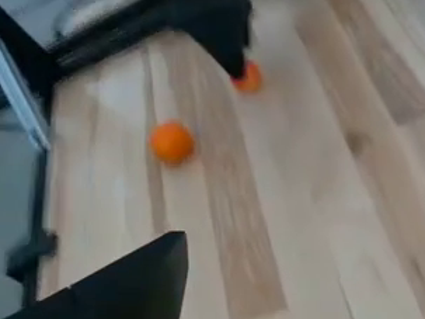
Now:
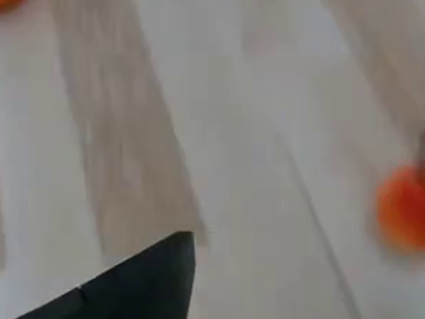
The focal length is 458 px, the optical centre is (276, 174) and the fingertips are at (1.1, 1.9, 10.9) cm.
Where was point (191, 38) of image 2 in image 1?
[283, 190]
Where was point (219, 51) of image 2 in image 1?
[299, 200]
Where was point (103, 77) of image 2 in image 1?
[231, 209]
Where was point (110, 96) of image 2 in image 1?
[236, 221]
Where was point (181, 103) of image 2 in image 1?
[276, 230]
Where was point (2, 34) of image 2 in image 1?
[175, 179]
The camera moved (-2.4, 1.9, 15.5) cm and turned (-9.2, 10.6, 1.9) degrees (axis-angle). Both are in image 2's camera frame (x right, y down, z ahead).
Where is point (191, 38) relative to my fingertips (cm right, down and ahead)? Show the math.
Match in image 1: (283, 190)
Lens distortion: small
With the camera's turn undone = (283, 190) rotated by (9.2, -10.6, -1.9) degrees = (196, 117)
Parallax in y = 117 − 38 = 79 px
Pixels from centre = 117 − 174 = -57 px
Depth = (focal length × move down − pixels from centre × move ahead) ÷ parallax = (458 × 1.9 − (-57) × 15.5) ÷ 79 = (870.2 − (-883.5)) ÷ 79 = 1753.7 ÷ 79 = 22.2 cm
Right of the camera = (x − centre x) × depth ÷ focal length = (191 − 276) × 22.2 ÷ 458 = -4.1 cm
Down from the camera = (y − centre y) × depth ÷ focal length = (38 − 174) × 22.2 ÷ 458 = -6.6 cm
Offset = (right, down, depth) − fingertips = (-4.1, -6.6, 22.2) − (1.1, 1.9, 10.9) = (-5.2, -8.5, 11.3) cm
Between the fingers? no
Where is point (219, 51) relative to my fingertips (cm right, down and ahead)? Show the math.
Match in image 1: (299, 200)
Lens distortion: small
With the camera's turn undone = (299, 200) rotated by (9.2, -10.6, -1.9) degrees = (213, 127)
Parallax in y = 127 − 51 = 76 px
Pixels from centre = 127 − 174 = -47 px
Depth = (focal length × move down − pixels from centre × move ahead) ÷ parallax = (458 × 1.9 − (-47) × 15.5) ÷ 76 = (870.2 − (-728.5)) ÷ 76 = 1598.7 ÷ 76 = 21.0 cm
Right of the camera = (x − centre x) × depth ÷ focal length = (219 − 276) × 21.0 ÷ 458 = -2.6 cm
Down from the camera = (y − centre y) × depth ÷ focal length = (51 − 174) × 21.0 ÷ 458 = -5.6 cm
Offset = (right, down, depth) − fingertips = (-2.6, -5.6, 21.0) − (1.1, 1.9, 10.9) = (-3.7, -7.5, 10.1) cm
Between the fingers? no
